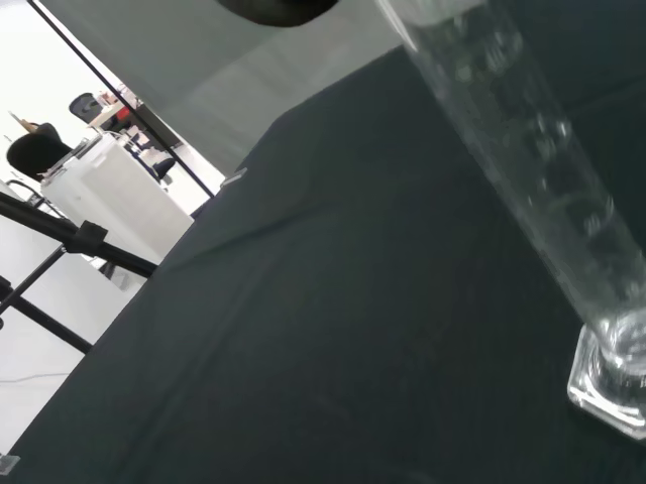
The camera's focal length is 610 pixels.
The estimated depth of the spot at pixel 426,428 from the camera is 0.28 m.
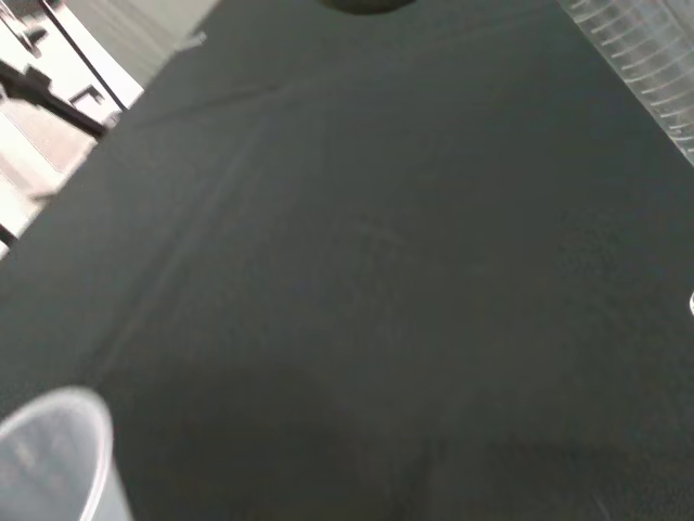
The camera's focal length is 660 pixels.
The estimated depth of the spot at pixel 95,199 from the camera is 0.63 m.
